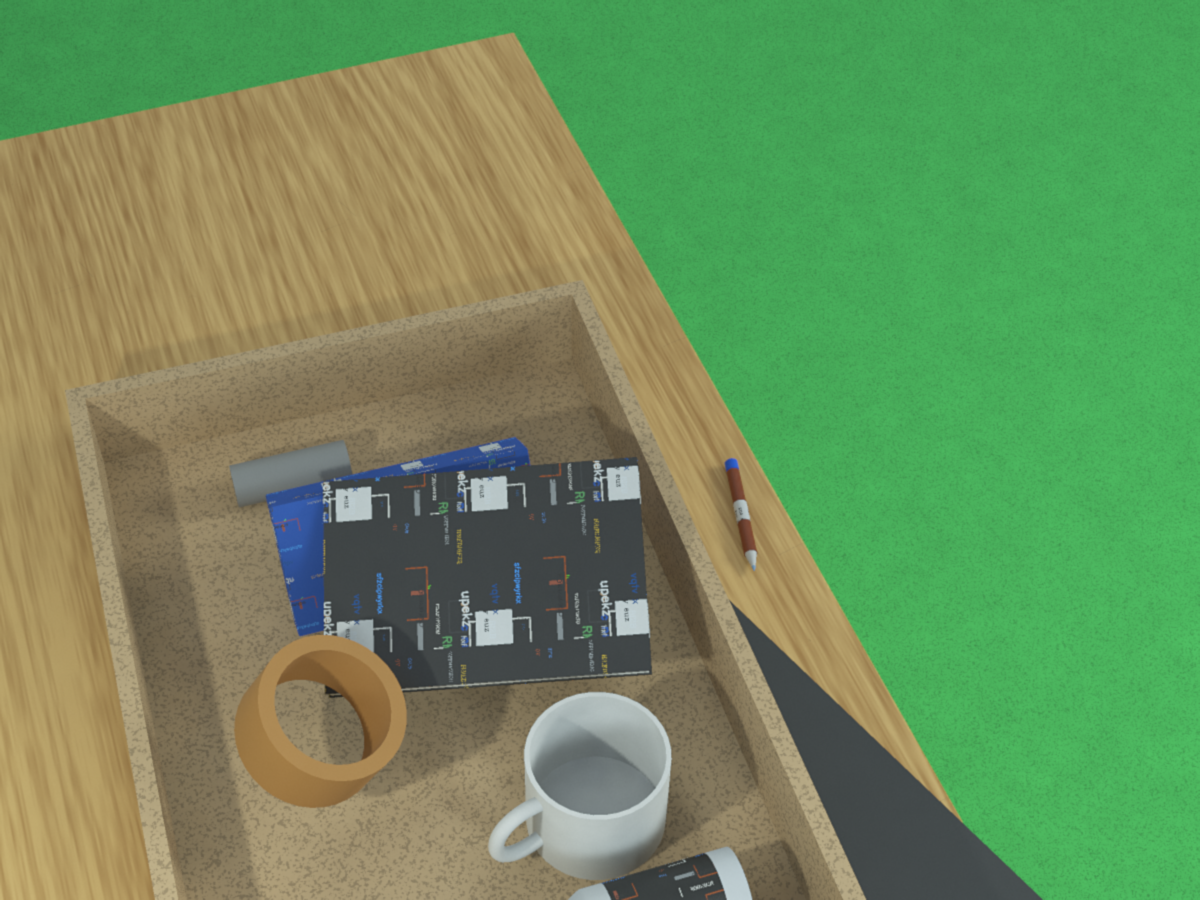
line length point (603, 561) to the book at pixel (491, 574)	8 cm.
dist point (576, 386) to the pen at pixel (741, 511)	18 cm.
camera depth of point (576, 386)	142 cm.
